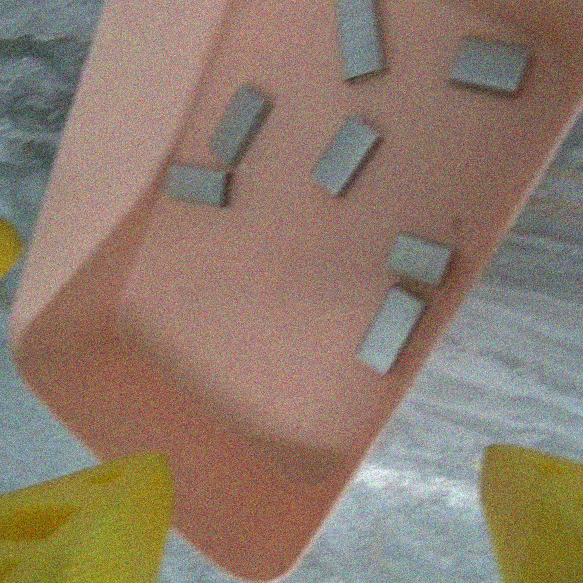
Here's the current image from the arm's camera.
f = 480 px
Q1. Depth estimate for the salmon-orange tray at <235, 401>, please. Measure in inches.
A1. 7.2

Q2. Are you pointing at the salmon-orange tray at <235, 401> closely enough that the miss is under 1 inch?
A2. No.

